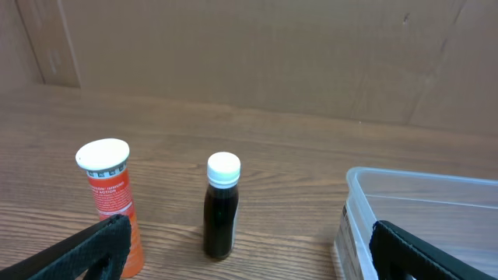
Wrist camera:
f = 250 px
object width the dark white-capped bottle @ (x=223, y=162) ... 3.0 cm
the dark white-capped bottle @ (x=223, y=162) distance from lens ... 22.3 cm
